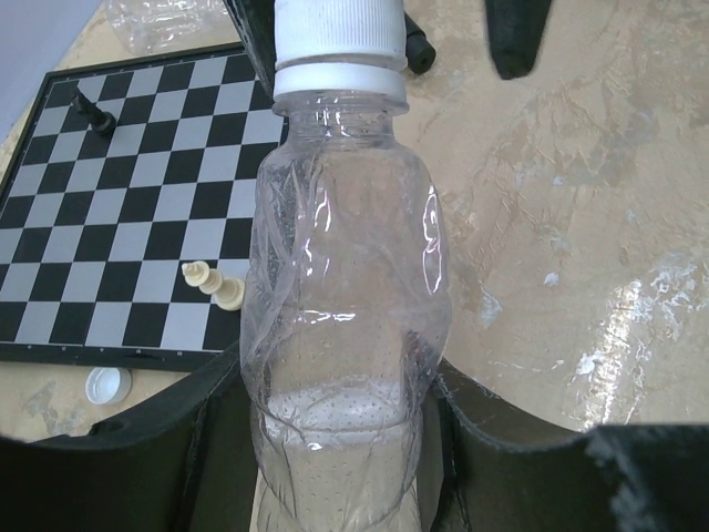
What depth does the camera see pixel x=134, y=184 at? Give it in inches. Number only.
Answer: 15.1
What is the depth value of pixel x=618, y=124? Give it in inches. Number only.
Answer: 12.6
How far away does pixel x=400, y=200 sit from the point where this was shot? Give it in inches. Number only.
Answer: 3.7
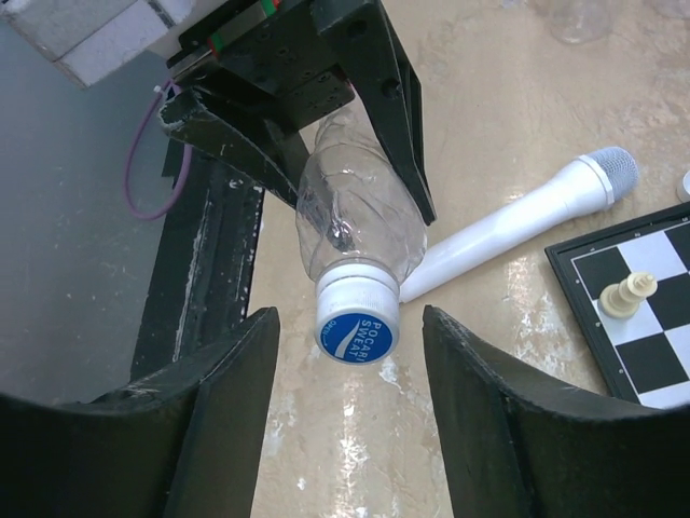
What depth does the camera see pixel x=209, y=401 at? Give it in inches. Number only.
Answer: 3.0
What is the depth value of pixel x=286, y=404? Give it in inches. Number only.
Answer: 14.6
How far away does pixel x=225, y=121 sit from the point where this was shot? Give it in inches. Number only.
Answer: 6.7
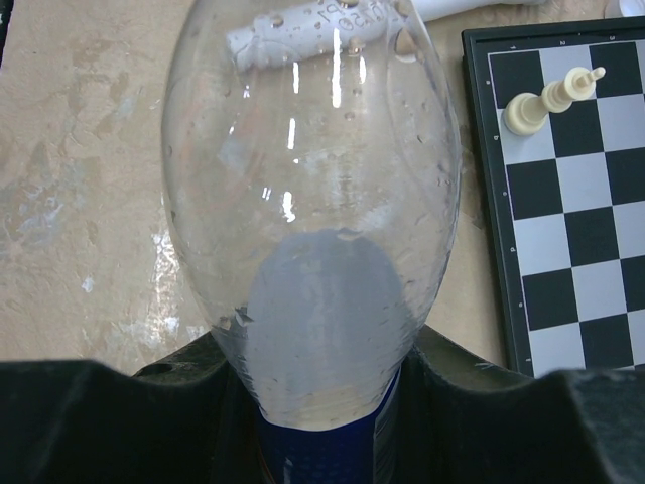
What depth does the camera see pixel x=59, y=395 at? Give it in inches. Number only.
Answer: 1.3
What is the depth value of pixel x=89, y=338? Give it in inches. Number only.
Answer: 9.2
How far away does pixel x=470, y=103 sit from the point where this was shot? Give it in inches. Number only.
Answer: 10.1
